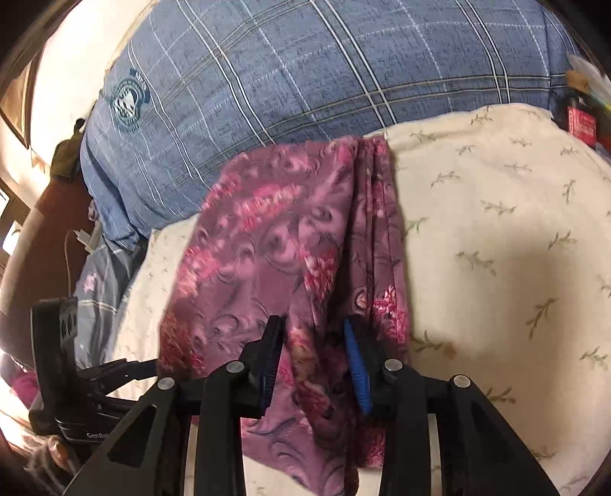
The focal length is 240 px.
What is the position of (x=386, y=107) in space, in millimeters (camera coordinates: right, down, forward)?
(89, -177, 219)

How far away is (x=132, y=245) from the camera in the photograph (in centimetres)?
52.5

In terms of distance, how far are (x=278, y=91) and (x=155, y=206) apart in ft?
1.37

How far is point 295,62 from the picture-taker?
0.21 m

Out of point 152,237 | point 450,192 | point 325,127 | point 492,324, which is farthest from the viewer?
point 152,237

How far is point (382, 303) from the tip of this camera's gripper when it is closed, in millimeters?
42

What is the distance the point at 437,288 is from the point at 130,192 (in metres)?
0.68

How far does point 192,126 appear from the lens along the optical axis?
1.023 feet

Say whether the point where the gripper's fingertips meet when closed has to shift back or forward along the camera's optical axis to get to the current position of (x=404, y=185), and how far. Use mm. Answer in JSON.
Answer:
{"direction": "forward", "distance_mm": 40}

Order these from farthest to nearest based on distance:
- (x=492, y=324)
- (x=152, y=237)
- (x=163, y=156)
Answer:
(x=152, y=237) → (x=163, y=156) → (x=492, y=324)

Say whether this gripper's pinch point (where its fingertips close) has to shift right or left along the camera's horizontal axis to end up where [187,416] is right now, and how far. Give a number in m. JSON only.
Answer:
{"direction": "left", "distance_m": 0.044}

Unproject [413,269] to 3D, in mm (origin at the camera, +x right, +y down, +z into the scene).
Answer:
(62, 6, 130)

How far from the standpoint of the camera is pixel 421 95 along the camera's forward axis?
0.20 m

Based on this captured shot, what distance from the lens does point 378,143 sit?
0.20m

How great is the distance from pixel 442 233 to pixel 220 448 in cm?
15.3

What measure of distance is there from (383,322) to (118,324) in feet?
1.90

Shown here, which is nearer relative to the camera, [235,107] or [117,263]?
[235,107]

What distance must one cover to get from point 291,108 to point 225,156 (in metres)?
0.14

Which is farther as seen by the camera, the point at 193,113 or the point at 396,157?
the point at 193,113

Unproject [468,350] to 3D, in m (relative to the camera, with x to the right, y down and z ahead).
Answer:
(0.080, 0.046, 0.092)

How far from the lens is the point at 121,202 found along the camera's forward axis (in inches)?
19.92

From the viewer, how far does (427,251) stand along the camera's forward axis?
5.15 inches

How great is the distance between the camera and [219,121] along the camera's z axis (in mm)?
296

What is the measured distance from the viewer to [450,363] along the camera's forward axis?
3.72 inches

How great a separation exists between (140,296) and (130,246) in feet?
0.95

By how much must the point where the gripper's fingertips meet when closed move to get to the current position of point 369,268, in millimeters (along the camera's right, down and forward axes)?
(34, -31, 6)

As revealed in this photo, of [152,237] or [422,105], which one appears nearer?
[422,105]
